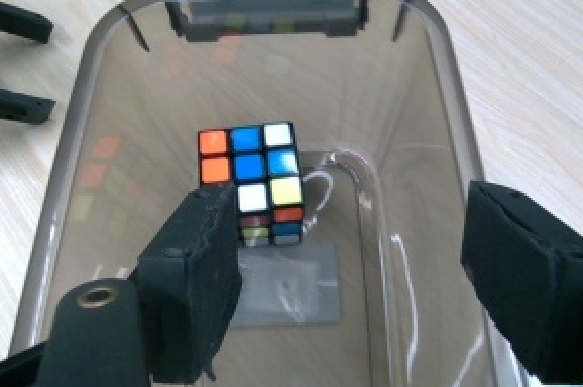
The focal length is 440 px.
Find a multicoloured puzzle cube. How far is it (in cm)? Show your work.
Position in the image: (249, 154)
Endpoints: (246, 127), (255, 244)
Size in pixels = √((255 - 246)² + (244 - 127)²) = 117 px
Physical size ≈ 7.1 cm
Depth = focal length × physical size / size in pixels = 440 × 7.1 / 117 = 26.7 cm
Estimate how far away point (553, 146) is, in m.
0.318
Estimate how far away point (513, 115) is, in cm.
32.9
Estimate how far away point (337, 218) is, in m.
0.293
